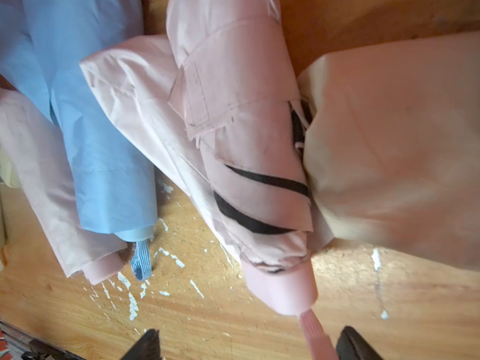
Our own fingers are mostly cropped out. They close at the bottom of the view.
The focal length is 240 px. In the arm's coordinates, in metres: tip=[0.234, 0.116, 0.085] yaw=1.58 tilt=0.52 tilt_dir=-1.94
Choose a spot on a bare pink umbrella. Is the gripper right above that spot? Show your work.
Bare pink umbrella: pixel (249, 161)
Going straight down, the gripper lands at: (281, 296)
Gap right in the picture ≈ -0.014 m
Gap up in the picture ≈ 0.062 m
Picture right, in the arm's axes = (cos(yaw), sin(yaw)) = (cos(1.58), sin(1.58)) = (-0.009, 1.000)
Picture up, in the arm's axes = (-sin(yaw), cos(yaw)) = (-1.000, -0.009)
Move = gap right * picture right + gap up * picture up = -0.014 * (-0.009, 1.000) + 0.062 * (-1.000, -0.009) = (-0.062, -0.015) m
New position = tip + move = (0.234, 0.116) + (-0.062, -0.015) = (0.172, 0.101) m
Distance to move = sqrt((-0.062)^2 + (-0.015)^2) = 0.064 m
Lined up (within 0.02 m)? 0.064 >= 0.02, so no
